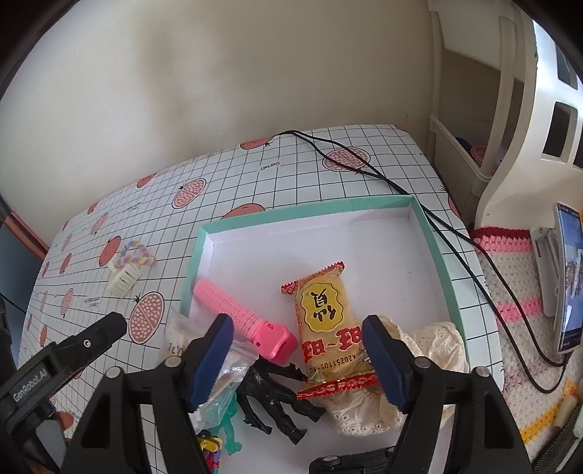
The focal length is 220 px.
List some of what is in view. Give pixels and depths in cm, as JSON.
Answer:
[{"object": "tray", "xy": [434, 263], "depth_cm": 16.9}]

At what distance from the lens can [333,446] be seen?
0.406ft

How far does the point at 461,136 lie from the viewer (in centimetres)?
32.3

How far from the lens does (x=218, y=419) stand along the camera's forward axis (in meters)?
0.12

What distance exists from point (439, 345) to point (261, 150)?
0.38 metres

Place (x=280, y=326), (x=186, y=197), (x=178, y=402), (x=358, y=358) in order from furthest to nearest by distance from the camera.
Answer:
(x=186, y=197) > (x=280, y=326) > (x=358, y=358) > (x=178, y=402)

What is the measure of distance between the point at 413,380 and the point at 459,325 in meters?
0.10

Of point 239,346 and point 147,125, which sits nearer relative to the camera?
point 239,346

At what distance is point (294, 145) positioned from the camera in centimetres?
34.4

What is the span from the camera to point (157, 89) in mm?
308

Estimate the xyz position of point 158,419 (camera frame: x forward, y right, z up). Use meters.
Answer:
(0.043, -0.039, -0.046)

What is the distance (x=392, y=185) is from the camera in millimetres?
244

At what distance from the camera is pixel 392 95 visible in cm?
32.5

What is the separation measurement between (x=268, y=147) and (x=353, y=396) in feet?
1.23

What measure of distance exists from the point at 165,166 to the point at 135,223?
0.23 m

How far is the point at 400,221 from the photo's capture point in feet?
0.71

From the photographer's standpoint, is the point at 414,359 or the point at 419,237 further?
the point at 419,237

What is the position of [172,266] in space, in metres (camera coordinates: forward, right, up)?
(0.257, -0.156, -0.011)
